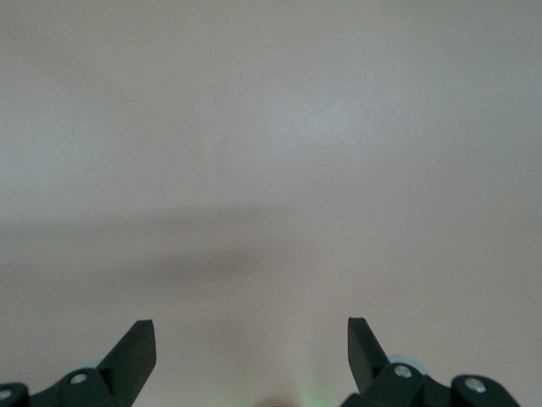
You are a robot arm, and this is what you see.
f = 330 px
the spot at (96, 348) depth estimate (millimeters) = 713
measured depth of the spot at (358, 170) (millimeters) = 653
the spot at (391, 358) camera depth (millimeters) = 709
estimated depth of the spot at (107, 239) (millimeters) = 678
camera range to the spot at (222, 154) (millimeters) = 651
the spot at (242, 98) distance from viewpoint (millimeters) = 635
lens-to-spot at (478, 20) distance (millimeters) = 611
